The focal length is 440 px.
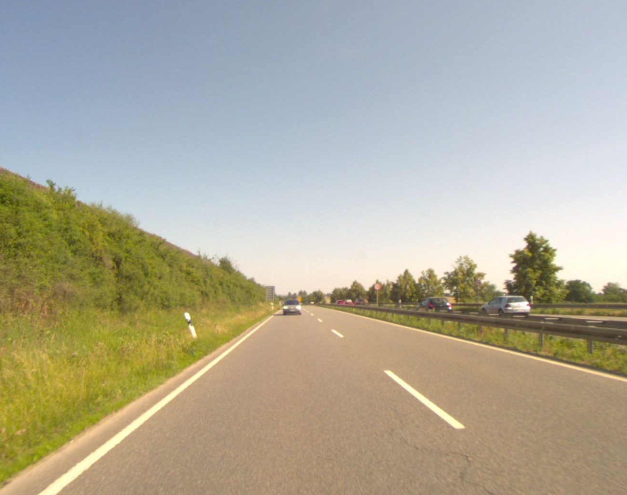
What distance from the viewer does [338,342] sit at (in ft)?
50.4

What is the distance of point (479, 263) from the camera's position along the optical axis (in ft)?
184

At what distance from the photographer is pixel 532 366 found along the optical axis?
9725 millimetres

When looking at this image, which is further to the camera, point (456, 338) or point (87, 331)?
point (456, 338)

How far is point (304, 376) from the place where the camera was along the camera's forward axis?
29.4ft

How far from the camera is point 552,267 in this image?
41356mm

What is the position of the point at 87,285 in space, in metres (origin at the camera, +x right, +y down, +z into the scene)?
(-7.98, 1.36, 14.89)

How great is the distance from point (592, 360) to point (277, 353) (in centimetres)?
804

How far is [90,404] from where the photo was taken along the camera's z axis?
6154 mm

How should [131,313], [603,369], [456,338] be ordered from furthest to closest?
[131,313] → [456,338] → [603,369]

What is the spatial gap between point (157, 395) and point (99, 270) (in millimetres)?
11228

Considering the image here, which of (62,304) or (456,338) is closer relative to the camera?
(62,304)

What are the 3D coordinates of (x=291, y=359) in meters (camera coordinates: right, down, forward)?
(-0.62, 3.05, 11.57)

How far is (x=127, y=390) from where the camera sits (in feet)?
23.1

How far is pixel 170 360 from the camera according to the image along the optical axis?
9.77m

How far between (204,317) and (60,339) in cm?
1790

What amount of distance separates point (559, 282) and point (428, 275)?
31316 mm

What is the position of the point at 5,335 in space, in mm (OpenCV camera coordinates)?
(-7173, 2045, 9574)

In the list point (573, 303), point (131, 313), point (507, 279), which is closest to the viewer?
point (131, 313)

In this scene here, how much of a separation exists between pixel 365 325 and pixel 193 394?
17.8 metres

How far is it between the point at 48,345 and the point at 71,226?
6.23 metres

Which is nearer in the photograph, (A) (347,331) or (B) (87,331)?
(B) (87,331)

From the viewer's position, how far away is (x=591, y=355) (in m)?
10.3
